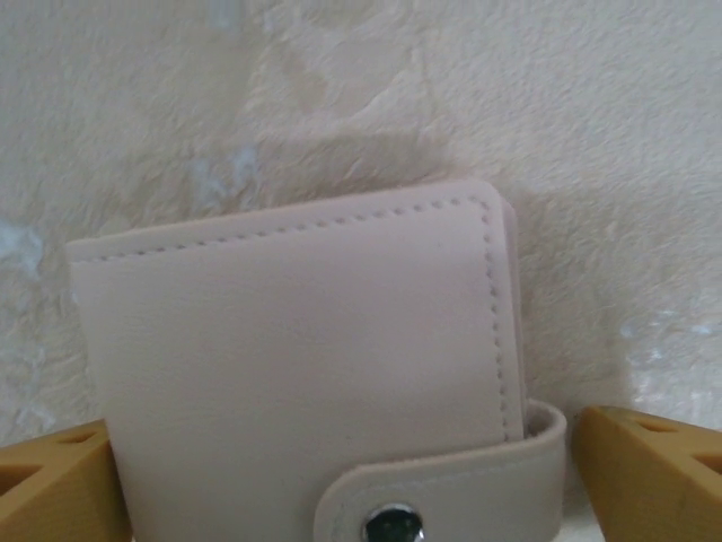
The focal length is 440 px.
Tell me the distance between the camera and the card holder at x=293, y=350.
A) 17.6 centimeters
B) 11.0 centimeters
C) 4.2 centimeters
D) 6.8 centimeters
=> D
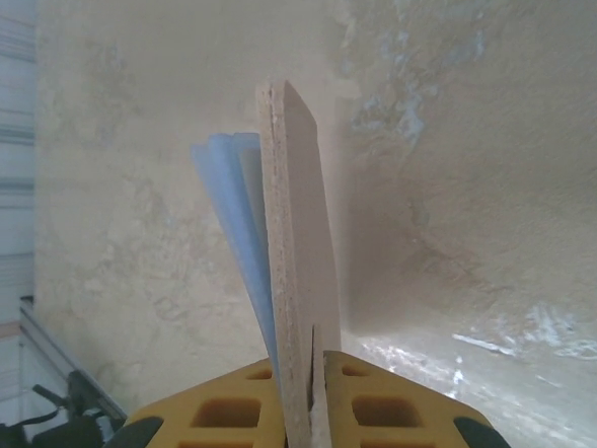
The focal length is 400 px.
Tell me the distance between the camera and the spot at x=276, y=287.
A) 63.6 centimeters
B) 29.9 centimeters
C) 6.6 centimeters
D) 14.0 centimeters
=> C
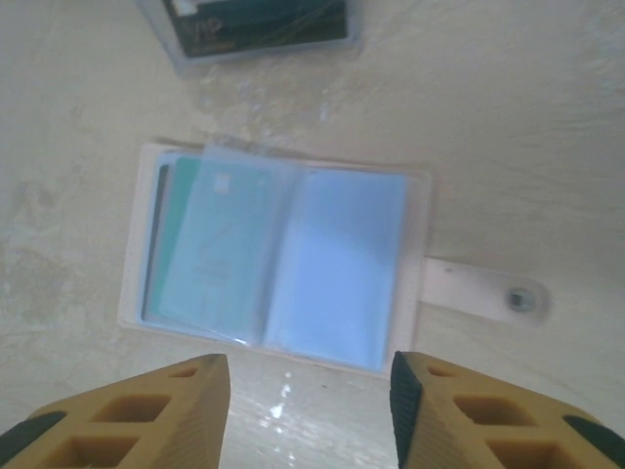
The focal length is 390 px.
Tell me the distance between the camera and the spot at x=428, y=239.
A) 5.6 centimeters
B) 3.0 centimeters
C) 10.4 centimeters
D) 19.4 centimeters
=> D
